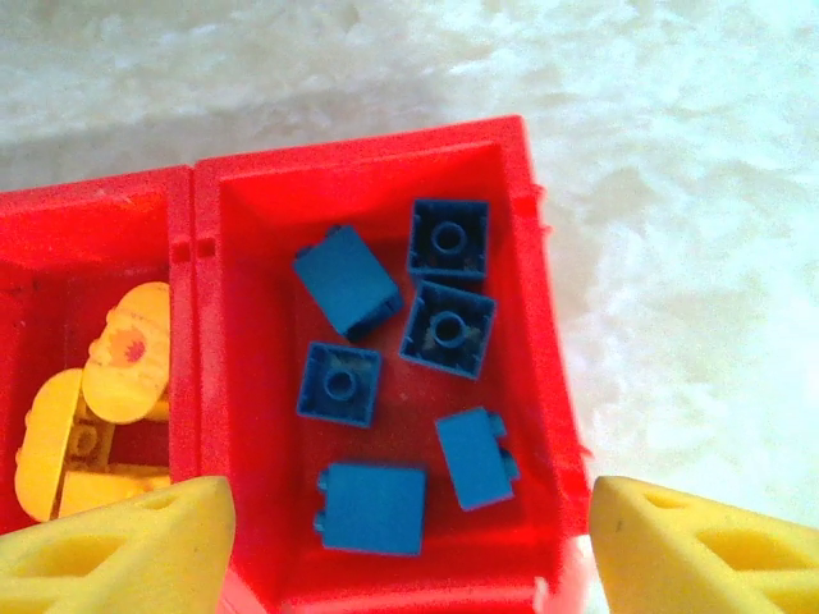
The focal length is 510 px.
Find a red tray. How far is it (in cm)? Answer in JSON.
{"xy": [262, 205], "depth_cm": 19.9}
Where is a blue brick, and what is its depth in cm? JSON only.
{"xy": [448, 331], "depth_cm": 20.6}
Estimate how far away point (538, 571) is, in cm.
18.1
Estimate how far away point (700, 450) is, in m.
0.22
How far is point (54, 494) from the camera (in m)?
0.21
